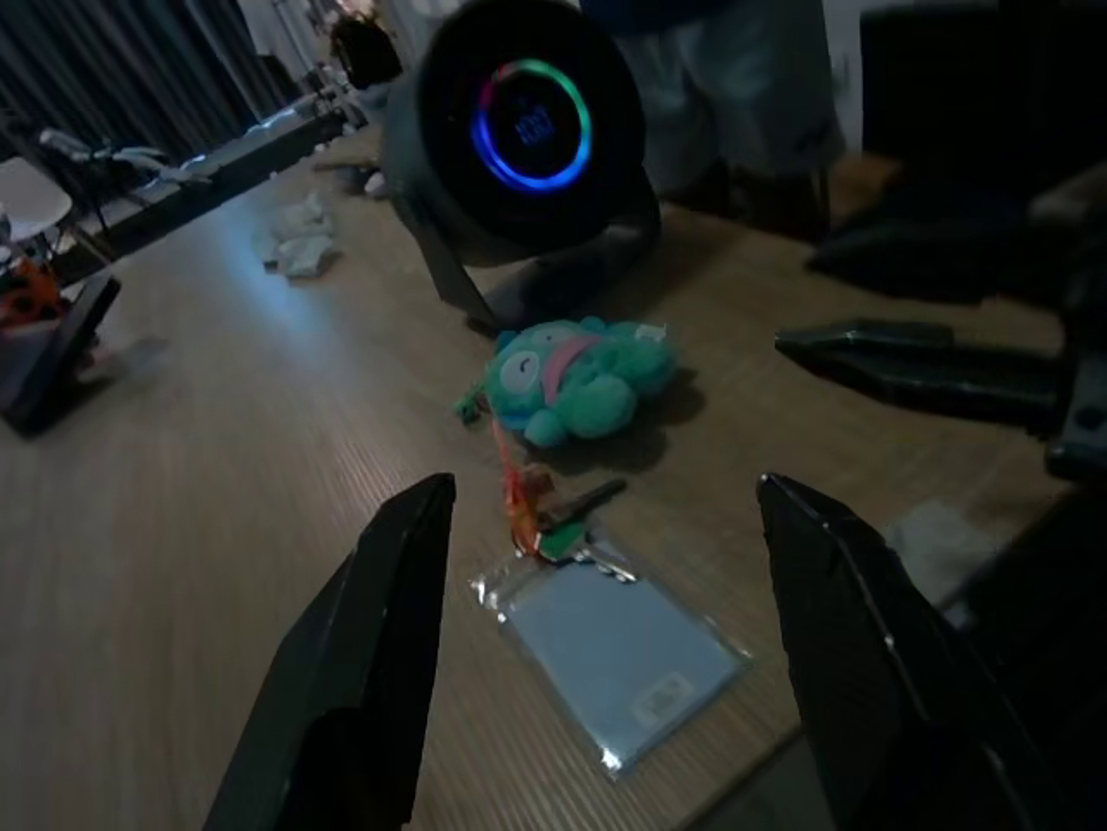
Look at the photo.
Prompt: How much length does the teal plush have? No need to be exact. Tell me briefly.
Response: Probably 102 millimeters.

